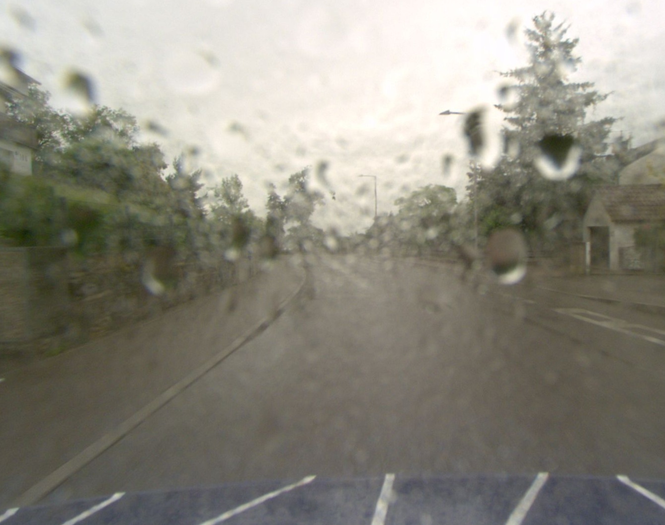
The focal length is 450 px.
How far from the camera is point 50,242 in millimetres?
8067

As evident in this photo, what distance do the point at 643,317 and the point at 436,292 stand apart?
700cm

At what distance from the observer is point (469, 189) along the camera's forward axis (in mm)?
37018

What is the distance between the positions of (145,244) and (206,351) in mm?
4888

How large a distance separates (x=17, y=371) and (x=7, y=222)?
3.05 meters

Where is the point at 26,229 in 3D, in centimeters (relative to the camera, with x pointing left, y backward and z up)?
(503, -837, 57)

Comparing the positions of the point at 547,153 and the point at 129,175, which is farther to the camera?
the point at 547,153

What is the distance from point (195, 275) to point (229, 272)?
363 cm

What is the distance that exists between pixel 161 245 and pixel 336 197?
63.2 metres

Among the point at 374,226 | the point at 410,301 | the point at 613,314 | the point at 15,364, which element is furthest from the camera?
the point at 374,226

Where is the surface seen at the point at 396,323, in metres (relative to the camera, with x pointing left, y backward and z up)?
(-1.44, -9.52, -1.28)

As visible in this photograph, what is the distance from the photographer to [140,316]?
31.1ft

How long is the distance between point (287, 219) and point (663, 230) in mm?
57520

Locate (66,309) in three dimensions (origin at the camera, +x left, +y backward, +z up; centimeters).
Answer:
(398, -759, -70)

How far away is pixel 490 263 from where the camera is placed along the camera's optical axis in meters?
23.3

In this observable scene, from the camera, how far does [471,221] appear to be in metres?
28.7

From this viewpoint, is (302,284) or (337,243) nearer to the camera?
(302,284)

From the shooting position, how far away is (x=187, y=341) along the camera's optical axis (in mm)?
8229

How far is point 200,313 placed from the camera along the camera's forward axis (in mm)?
11318

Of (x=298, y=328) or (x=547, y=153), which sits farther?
(x=547, y=153)

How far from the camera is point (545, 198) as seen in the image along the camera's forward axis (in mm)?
21602

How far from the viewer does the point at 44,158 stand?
66460 mm

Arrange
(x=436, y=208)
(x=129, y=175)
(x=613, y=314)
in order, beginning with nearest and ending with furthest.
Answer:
(x=613, y=314) < (x=129, y=175) < (x=436, y=208)
